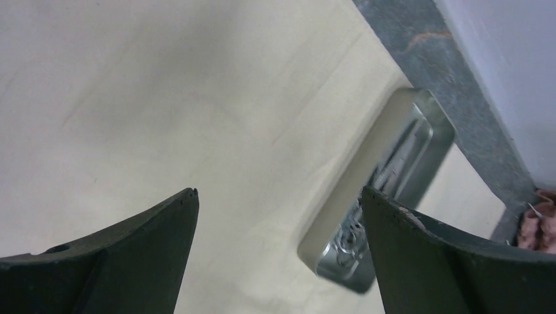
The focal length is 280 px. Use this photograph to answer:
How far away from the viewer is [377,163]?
0.26 metres

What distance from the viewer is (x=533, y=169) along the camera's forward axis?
49.4cm

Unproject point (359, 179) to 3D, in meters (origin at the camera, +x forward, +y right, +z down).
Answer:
(0.262, 0.071, 0.020)

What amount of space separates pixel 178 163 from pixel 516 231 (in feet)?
2.03

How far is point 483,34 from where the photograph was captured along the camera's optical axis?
0.32 meters

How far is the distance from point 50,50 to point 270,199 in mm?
167

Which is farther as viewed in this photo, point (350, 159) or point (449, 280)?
point (350, 159)

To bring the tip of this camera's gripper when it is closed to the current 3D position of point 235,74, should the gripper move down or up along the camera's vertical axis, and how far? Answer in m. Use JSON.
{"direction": "up", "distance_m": 0.076}

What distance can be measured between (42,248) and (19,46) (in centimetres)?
11.0

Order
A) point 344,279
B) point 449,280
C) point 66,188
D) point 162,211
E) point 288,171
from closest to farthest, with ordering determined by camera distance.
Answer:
point 449,280, point 162,211, point 66,188, point 288,171, point 344,279

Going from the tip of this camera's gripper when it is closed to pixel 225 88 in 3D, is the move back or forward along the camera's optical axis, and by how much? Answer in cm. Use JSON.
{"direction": "forward", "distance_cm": 4.6}

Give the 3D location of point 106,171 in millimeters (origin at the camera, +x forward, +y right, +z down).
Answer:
(169, -106, 8)

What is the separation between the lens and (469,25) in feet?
1.04

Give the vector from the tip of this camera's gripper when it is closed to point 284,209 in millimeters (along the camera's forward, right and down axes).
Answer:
(91, 3, 25)

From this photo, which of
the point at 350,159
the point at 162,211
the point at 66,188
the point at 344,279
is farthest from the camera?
the point at 344,279

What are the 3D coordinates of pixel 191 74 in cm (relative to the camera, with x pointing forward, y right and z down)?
(18.2, -5.9, -5.4)

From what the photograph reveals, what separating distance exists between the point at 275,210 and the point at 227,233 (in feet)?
0.14

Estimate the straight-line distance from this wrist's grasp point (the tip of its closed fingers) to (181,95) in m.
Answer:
0.09

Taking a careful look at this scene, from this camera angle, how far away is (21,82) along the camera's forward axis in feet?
0.47

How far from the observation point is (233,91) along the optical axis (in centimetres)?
19.8

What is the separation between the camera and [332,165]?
0.844 ft

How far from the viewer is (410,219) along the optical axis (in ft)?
0.32

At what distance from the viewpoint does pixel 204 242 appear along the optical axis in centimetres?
21.1

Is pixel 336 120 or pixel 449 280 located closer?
pixel 449 280

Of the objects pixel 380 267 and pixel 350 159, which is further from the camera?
pixel 350 159

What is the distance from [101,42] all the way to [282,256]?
8.07 inches

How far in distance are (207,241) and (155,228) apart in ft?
0.39
